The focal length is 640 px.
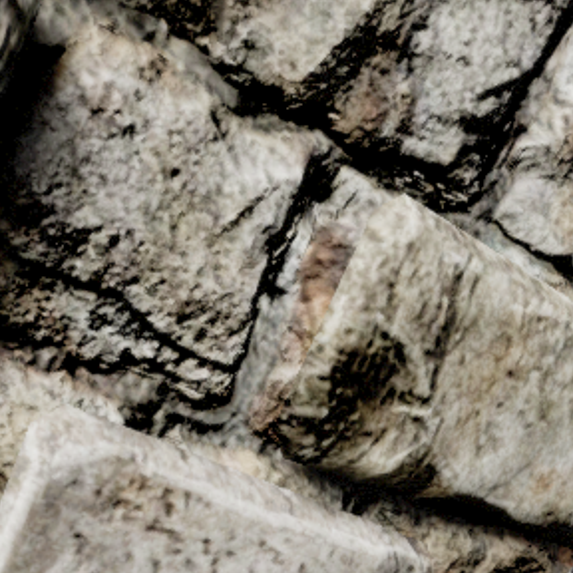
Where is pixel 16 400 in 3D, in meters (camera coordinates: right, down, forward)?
(-0.49, 0.20, 1.07)

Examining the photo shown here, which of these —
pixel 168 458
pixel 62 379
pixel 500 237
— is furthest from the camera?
pixel 500 237

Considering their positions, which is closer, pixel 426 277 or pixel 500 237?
pixel 426 277

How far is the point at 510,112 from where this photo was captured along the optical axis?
5.02 feet

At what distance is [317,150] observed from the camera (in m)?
1.32

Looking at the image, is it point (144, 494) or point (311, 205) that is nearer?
point (144, 494)

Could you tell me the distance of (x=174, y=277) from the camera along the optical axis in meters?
1.20

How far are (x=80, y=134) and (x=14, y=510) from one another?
2.20 ft

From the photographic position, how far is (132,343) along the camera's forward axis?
117 centimetres

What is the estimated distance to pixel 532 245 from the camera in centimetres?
161

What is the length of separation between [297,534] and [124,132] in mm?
864

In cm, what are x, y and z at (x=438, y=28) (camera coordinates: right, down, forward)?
(27, -48, 142)

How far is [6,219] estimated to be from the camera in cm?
105

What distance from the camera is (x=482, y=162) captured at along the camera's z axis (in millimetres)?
1513

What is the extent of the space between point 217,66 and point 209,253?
318 mm

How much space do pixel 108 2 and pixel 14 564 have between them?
3.18 feet

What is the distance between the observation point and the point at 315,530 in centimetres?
134

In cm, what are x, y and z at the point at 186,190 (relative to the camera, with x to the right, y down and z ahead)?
(-19, -17, 120)

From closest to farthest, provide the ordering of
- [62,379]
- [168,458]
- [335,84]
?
1. [62,379]
2. [168,458]
3. [335,84]

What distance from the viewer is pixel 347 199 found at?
1.36 m

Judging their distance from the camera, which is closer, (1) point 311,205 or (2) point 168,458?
(2) point 168,458

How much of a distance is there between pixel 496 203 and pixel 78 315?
3.10 ft

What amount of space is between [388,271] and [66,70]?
0.70 meters
